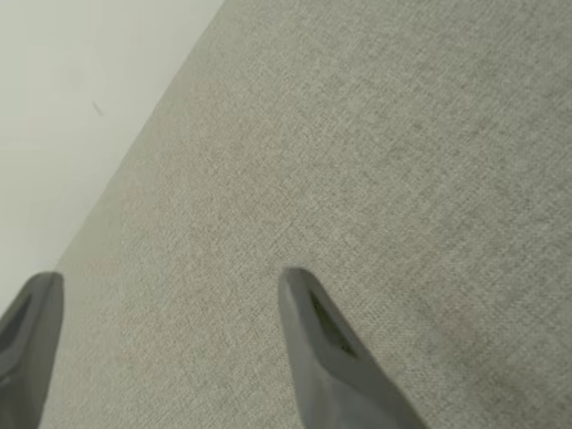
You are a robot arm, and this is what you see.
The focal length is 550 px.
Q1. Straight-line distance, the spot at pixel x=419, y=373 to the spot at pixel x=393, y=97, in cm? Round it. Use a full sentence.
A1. Measured in 3D, the distance from the spot at pixel x=419, y=373 to the spot at pixel x=393, y=97 is 9 cm.

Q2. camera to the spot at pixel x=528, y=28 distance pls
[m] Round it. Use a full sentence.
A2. Seen from the camera, the spot at pixel x=528, y=28 lies at a depth of 0.17 m.

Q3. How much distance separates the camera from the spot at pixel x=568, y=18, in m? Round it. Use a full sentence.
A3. From where the picture was taken, the spot at pixel x=568, y=18 is about 0.16 m away.

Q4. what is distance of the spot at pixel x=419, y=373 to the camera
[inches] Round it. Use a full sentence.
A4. In this image, the depth of the spot at pixel x=419, y=373 is roughly 6 in.

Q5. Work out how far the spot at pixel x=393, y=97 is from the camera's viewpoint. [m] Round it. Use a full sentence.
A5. The spot at pixel x=393, y=97 appears at a camera distance of 0.19 m.

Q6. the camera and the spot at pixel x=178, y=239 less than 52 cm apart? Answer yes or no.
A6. Yes.

